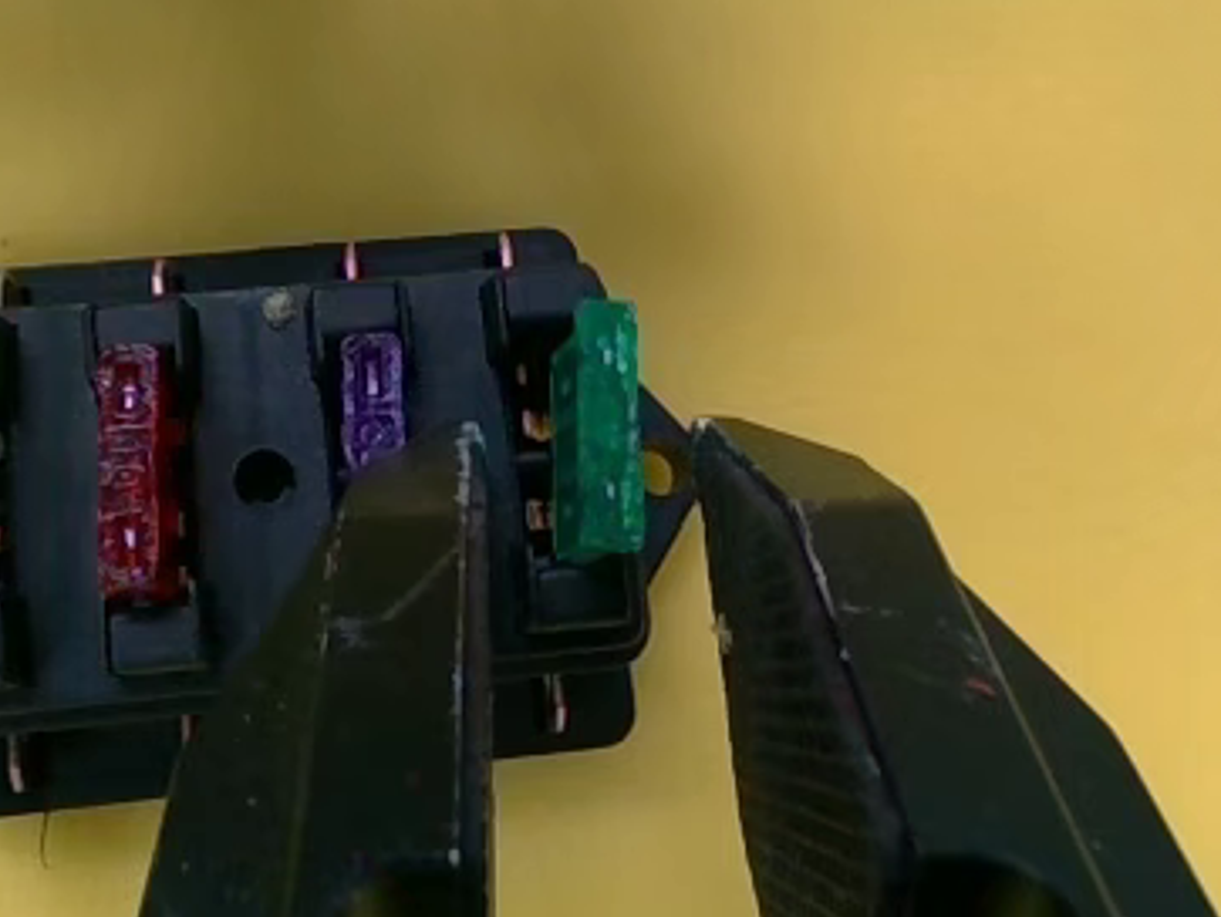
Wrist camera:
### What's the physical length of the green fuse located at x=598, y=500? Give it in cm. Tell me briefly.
Maybe 2.1 centimeters.

